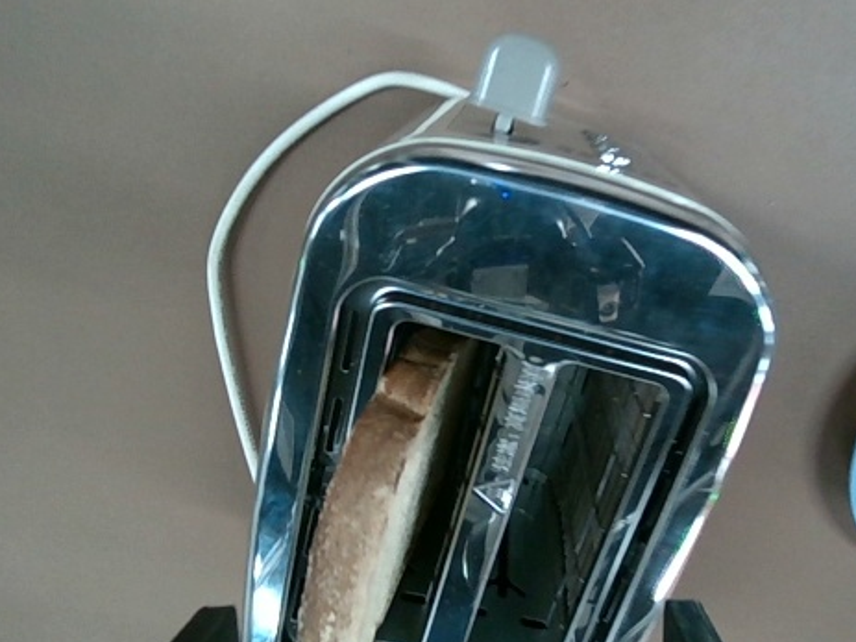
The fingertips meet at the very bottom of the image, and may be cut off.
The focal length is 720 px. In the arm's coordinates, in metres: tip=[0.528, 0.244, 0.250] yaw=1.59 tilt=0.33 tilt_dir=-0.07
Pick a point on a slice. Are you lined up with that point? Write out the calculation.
Slice: pixel (370, 517)
Going straight down, the gripper lands at: (475, 441)
Error right in the picture ~ -0.026 m
Error up in the picture ~ 0.002 m
Picture right, in the arm's axes = (cos(yaw), sin(yaw)) = (cos(1.59), sin(1.59)) = (-0.019, 1.000)
Picture up, in the arm's axes = (-sin(yaw), cos(yaw)) = (-1.000, -0.019)
Move = error right * picture right + error up * picture up = -0.026 * (-0.019, 1.000) + 0.002 * (-1.000, -0.019) = (-0.002, -0.026) m
New position = tip + move = (0.528, 0.244) + (-0.002, -0.026) = (0.526, 0.218) m
Distance to move = sqrt((-0.002)**2 + (-0.026)**2) = 0.026 m
Lined up (within 0.02 m)? 0.026 >= 0.02, so no
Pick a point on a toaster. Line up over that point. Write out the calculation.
Toaster: pixel (505, 228)
Going straight down, the gripper lands at: (475, 441)
Error right in the picture ~ 0.011 m
Error up in the picture ~ 0.072 m
Picture right, in the arm's axes = (cos(yaw), sin(yaw)) = (cos(1.59), sin(1.59)) = (-0.019, 1.000)
Picture up, in the arm's axes = (-sin(yaw), cos(yaw)) = (-1.000, -0.019)
Move = error right * picture right + error up * picture up = 0.011 * (-0.019, 1.000) + 0.072 * (-1.000, -0.019) = (-0.072, 0.010) m
New position = tip + move = (0.528, 0.244) + (-0.072, 0.010) = (0.456, 0.254) m
Distance to move = sqrt((-0.072)**2 + 0.010**2) = 0.073 m
Lined up before moving (within 0.02 m)? 0.073 >= 0.02, so no
